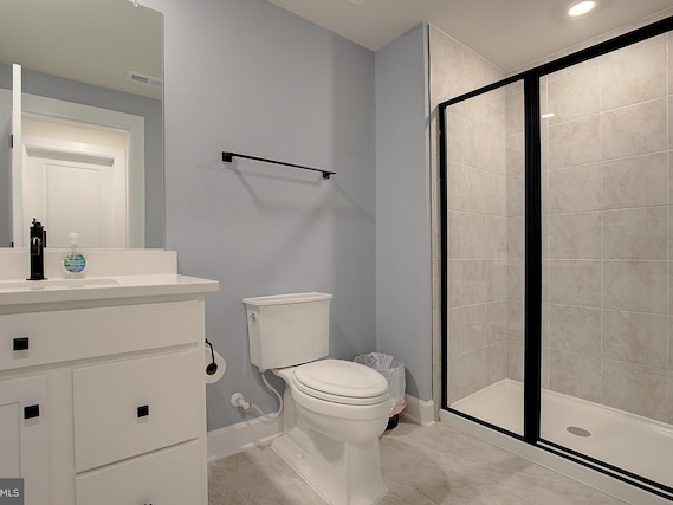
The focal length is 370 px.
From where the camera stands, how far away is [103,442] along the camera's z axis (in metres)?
0.97

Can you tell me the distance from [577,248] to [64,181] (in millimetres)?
2463

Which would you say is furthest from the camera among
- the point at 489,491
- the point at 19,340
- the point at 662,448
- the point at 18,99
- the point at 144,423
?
the point at 662,448

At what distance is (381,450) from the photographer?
1.82m

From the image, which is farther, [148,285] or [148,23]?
[148,23]

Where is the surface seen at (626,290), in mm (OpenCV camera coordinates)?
(1541, 202, 2021)

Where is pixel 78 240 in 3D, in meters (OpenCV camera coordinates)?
(-0.99, -0.05, 1.36)

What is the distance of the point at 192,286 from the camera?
1097 mm

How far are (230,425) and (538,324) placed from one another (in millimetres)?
1601

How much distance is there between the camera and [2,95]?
49.3 inches

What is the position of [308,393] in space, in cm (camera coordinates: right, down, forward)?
(-11, 56, 145)

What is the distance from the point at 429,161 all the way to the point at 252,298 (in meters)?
1.27

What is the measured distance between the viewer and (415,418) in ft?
6.99

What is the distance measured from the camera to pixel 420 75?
2145mm

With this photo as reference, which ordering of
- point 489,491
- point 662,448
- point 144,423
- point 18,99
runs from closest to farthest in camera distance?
point 144,423 < point 18,99 < point 489,491 < point 662,448

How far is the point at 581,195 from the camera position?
6.66 ft

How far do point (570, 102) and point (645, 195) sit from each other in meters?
0.61

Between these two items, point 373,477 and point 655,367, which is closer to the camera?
point 373,477

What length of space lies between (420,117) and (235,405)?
1852 millimetres

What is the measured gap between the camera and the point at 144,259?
1496mm

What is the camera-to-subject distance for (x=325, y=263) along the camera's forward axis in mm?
2144

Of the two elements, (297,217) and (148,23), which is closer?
(148,23)

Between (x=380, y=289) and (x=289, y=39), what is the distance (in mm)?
1551
